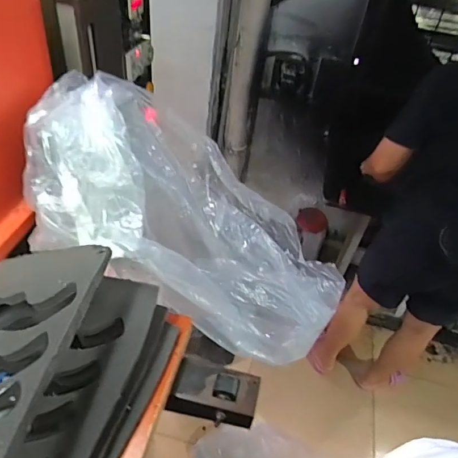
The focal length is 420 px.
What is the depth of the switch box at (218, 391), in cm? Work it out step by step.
Edges: (174, 382), (256, 405)
Actual size: about 12.6 cm
Size in pixels = sqrt((256 - 174)^2 + (405 - 382)^2) = 85 px
Distance = focal length * actual size / size in pixels = 420 * 12.6 / 85 = 62.3 cm
